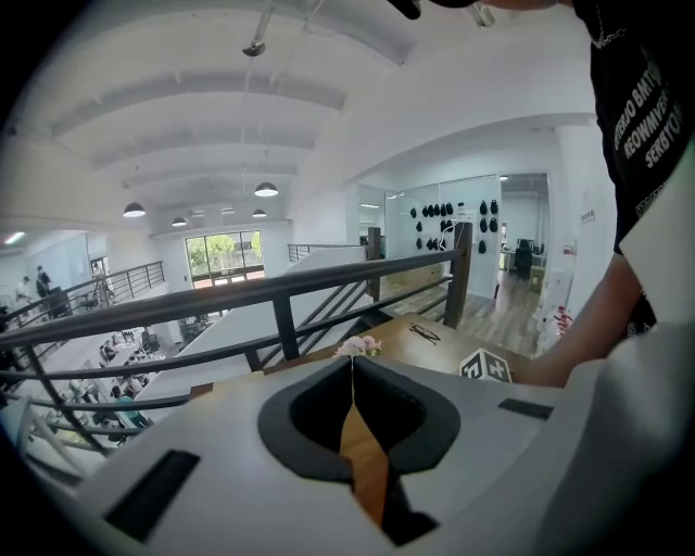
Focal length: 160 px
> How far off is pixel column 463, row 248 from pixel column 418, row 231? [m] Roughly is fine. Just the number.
2.7
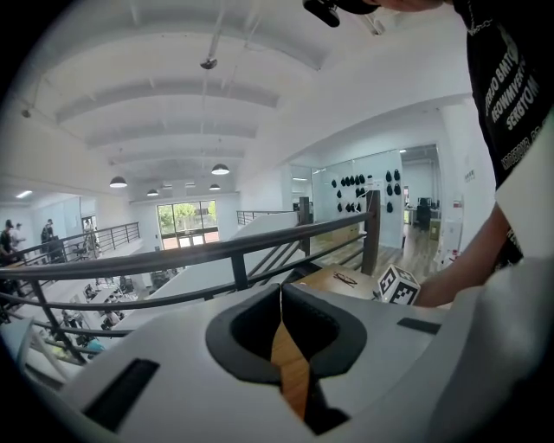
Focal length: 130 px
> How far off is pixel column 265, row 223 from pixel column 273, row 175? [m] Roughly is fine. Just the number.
2.0
